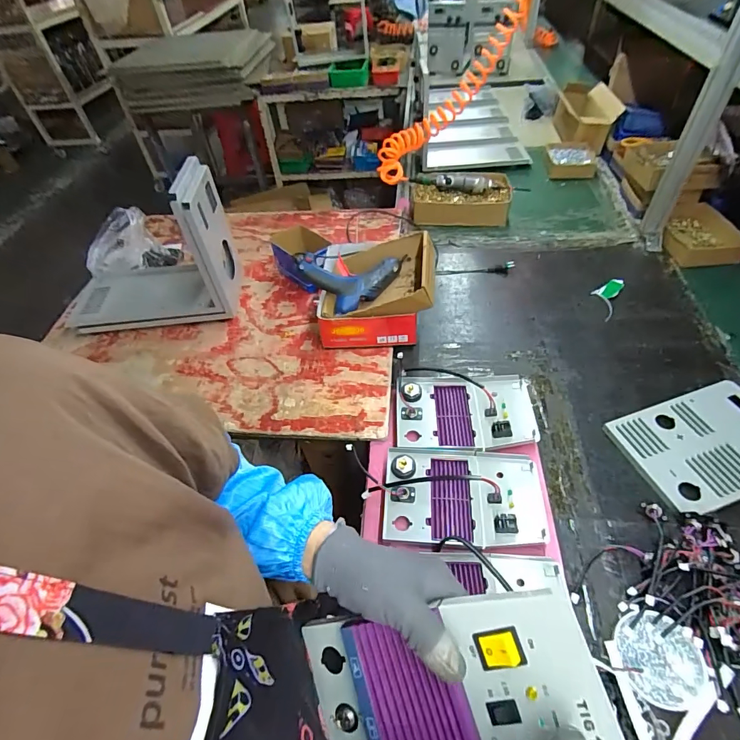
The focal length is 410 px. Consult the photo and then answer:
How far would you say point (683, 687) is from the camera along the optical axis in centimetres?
46.8

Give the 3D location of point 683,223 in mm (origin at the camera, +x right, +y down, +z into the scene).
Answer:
(854, -396, 1110)

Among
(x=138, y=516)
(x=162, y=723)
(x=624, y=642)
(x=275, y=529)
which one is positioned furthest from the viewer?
(x=624, y=642)

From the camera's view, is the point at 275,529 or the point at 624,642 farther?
the point at 624,642

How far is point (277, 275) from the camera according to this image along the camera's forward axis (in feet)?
3.609

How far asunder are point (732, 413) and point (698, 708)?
0.471m

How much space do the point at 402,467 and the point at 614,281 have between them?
71.2cm

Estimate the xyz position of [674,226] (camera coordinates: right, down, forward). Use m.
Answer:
(0.821, -0.384, 1.100)

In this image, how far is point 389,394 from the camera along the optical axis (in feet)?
2.591

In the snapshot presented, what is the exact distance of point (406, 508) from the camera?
2.037ft

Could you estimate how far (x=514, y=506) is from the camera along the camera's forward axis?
1.989ft

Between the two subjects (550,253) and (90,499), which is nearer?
(90,499)

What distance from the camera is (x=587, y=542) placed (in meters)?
0.587

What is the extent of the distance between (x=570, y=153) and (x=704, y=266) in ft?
2.137

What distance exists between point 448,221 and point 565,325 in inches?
19.48

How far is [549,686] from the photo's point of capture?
27.3cm

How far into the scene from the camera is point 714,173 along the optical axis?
1.060 meters

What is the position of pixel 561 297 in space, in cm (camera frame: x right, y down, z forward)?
(44.5, -16.7, 94.9)

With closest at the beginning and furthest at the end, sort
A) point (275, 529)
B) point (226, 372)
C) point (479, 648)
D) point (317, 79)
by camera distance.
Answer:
point (479, 648), point (275, 529), point (226, 372), point (317, 79)

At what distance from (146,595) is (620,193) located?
60.31 inches

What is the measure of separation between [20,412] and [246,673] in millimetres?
186

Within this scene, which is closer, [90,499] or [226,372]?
[90,499]

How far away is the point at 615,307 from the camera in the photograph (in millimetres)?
924
